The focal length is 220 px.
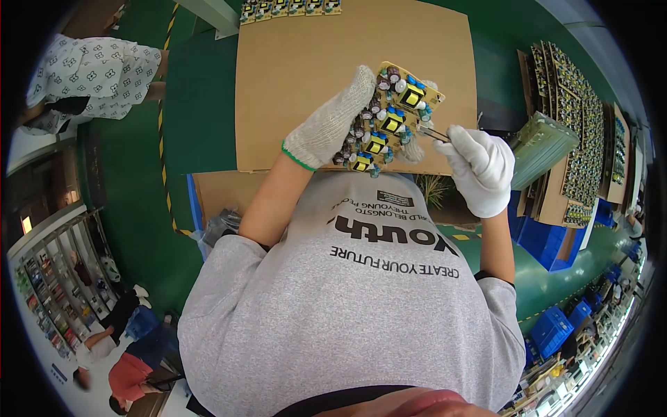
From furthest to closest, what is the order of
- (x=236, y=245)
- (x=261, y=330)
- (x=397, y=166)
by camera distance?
(x=397, y=166)
(x=236, y=245)
(x=261, y=330)

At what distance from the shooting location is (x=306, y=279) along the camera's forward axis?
181 millimetres

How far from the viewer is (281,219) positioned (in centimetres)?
29.0

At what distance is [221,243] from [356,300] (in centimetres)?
19.5

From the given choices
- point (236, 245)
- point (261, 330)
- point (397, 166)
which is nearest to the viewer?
point (261, 330)

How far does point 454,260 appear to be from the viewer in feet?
0.66

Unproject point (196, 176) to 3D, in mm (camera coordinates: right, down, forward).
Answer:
(-505, -125, 672)

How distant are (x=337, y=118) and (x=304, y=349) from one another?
18.9cm

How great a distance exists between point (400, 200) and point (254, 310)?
25.0 centimetres

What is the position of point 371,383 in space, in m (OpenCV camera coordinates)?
(0.028, 0.128, 0.119)

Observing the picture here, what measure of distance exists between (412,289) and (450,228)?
2.494 feet

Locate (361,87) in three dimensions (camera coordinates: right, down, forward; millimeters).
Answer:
(22, -94, 145)

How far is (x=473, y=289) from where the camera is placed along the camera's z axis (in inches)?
7.13

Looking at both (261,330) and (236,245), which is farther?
(236,245)

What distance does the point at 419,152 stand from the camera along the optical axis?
20.4cm

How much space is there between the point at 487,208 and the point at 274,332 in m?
0.25

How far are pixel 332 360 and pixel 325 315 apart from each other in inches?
1.52

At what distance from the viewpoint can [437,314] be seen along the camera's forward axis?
0.16 m

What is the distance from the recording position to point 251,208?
28.1cm

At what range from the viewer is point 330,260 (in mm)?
195

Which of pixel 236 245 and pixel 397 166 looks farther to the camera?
pixel 397 166

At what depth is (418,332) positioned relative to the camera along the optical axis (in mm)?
153
